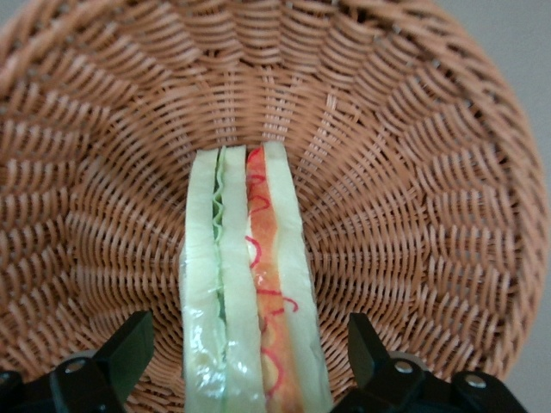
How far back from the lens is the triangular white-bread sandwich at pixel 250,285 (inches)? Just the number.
5.1

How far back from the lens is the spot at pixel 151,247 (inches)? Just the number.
7.8

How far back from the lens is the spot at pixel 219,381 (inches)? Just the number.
4.5

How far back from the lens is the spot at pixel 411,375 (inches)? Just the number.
3.9

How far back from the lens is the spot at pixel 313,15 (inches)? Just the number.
5.8

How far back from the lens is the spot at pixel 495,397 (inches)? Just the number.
3.5

